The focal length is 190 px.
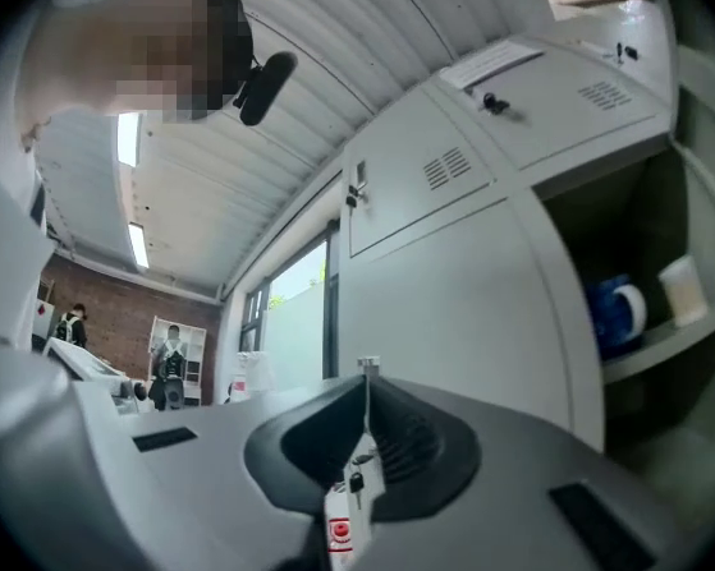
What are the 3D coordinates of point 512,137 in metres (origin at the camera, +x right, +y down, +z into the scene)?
(0.209, -0.203, 0.175)

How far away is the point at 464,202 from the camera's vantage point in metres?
0.214

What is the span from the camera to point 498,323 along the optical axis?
161mm

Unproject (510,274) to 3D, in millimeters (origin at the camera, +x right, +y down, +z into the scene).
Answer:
(154, -11, 161)

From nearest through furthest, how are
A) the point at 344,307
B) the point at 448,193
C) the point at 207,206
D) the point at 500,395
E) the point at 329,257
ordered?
the point at 500,395, the point at 448,193, the point at 344,307, the point at 329,257, the point at 207,206

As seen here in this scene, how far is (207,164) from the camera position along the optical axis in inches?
55.88

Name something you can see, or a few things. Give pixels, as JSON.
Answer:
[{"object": "white cup", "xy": [683, 289]}, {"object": "blue mug", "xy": [618, 311]}]

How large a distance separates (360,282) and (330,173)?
1551 millimetres

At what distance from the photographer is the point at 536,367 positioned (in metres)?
0.125

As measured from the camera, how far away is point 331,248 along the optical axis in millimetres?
1722

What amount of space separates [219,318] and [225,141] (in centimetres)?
351.3

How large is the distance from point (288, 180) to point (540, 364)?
2158 millimetres

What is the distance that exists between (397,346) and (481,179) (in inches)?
9.70

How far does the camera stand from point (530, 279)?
0.480 feet

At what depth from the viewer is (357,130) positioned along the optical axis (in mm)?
1329

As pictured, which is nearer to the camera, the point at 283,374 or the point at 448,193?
the point at 448,193

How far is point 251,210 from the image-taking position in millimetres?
2039

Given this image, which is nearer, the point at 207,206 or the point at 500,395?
the point at 500,395
